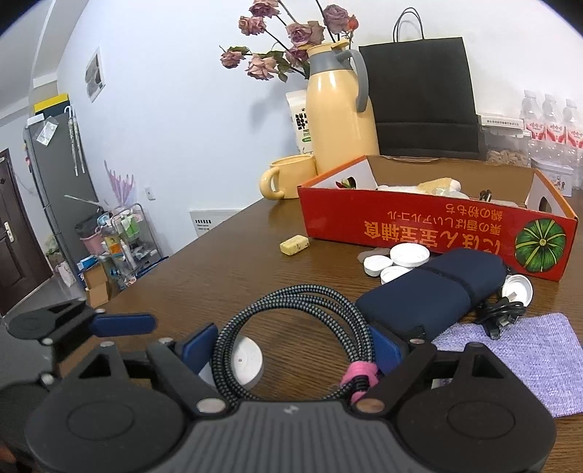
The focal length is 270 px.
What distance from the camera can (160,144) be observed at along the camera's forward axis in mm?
1169

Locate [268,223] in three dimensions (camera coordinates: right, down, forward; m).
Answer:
(-0.040, -0.066, 0.454)

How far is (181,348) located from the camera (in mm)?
99

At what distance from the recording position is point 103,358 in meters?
0.071

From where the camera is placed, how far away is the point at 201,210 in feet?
4.070

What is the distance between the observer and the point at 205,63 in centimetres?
79.6

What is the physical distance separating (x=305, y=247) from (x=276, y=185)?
0.246m

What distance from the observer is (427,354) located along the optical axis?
0.259ft

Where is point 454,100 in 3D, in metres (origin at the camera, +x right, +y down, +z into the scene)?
(0.340, -0.340, 0.417)

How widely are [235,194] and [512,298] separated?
1.046 m

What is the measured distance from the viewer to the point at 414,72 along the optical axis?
43.8cm

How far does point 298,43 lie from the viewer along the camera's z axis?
43.7cm

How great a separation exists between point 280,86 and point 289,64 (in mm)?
197

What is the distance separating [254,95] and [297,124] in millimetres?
345

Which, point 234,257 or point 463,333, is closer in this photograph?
point 463,333

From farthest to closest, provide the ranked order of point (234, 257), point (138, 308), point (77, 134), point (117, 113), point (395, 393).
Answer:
1. point (77, 134)
2. point (117, 113)
3. point (234, 257)
4. point (138, 308)
5. point (395, 393)

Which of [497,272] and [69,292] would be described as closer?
[497,272]

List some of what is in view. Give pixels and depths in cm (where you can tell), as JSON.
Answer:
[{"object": "white round puck", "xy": [244, 360]}, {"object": "black plug lead", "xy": [499, 313], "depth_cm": 14.7}, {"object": "navy pouch", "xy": [430, 295], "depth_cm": 16.2}, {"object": "yellow jug", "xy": [339, 116], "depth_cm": 45.3}, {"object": "yellow block", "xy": [293, 244], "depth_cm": 33.6}, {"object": "black bag", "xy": [423, 98], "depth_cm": 46.1}]
